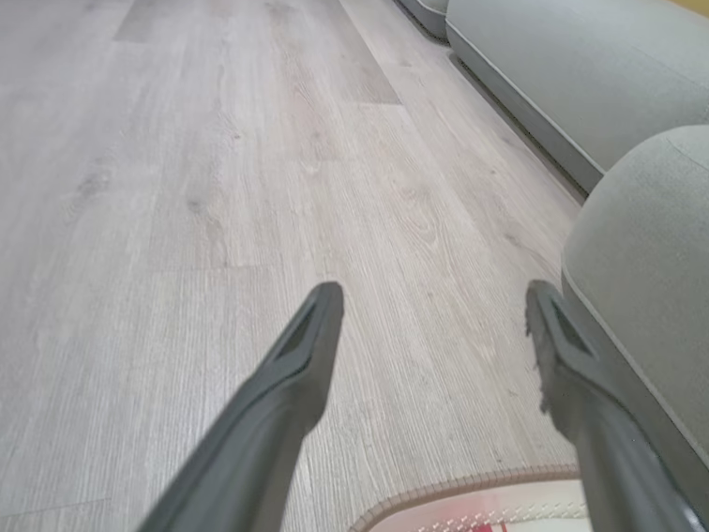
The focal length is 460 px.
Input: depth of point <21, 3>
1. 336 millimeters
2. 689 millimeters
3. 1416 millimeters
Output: 3
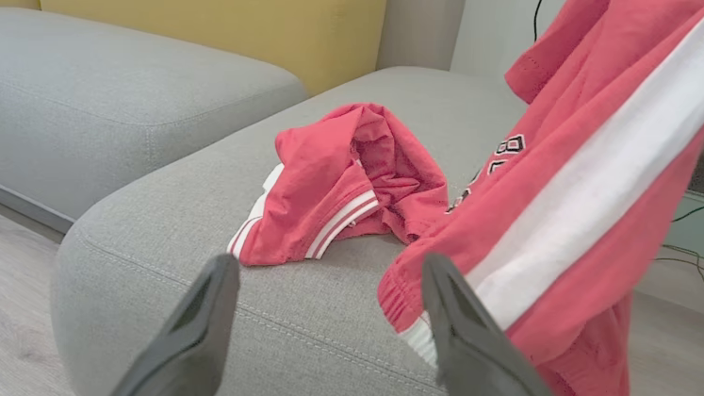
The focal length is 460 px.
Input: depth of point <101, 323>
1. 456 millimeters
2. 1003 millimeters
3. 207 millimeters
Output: 1
